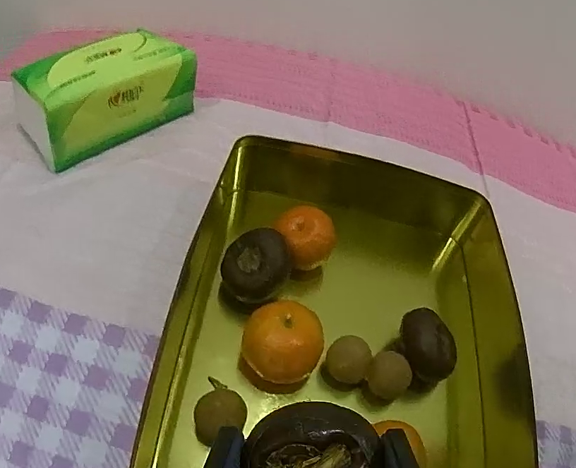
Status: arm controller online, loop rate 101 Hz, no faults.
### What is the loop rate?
101 Hz

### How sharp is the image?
Slightly soft

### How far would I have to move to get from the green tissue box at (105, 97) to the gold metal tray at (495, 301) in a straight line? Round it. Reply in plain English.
About 12 in, straight-line.

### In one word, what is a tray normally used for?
Holding

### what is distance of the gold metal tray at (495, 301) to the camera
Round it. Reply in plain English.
That's 9 in.

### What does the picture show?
A gold-coloured tray holding orange fruits and dark and brownish round items sits on a cloth-covered table, with a green and white box nearby.

